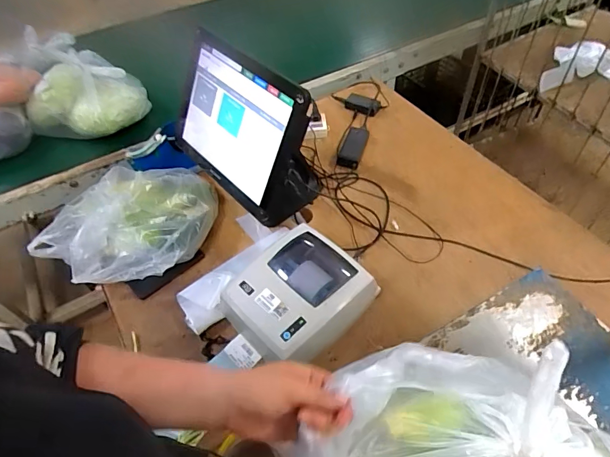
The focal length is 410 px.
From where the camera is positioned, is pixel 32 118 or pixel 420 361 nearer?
pixel 420 361

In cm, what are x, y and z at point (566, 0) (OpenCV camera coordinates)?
(101.9, -88.8, 158.0)

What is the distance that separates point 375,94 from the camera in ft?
3.896

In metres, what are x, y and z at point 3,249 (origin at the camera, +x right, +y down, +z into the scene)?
(-1.099, 0.077, 1.511)

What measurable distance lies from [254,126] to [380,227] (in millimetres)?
365

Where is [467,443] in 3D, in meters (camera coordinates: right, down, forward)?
(0.179, 0.237, 0.453)

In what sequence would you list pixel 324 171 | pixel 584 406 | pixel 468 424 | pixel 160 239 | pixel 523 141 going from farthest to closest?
pixel 523 141 > pixel 324 171 > pixel 160 239 > pixel 584 406 > pixel 468 424

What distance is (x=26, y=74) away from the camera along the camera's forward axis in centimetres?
107.4

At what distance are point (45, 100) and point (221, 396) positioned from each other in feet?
3.395

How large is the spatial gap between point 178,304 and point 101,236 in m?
0.226

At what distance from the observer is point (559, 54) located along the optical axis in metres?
1.424

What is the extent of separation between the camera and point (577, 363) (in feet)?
2.047

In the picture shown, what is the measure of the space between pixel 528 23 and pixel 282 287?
157.6cm

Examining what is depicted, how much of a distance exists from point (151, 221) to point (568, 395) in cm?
82.2

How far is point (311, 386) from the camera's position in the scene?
1.374ft

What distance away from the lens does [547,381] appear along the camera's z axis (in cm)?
39.6

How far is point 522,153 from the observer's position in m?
1.834

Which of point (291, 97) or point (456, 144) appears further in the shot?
point (456, 144)

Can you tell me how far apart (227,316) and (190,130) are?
1.407ft

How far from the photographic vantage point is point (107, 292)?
0.883m

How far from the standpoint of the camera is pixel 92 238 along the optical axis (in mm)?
876

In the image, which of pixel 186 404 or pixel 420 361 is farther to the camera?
pixel 420 361

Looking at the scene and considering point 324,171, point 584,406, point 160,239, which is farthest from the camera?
point 324,171
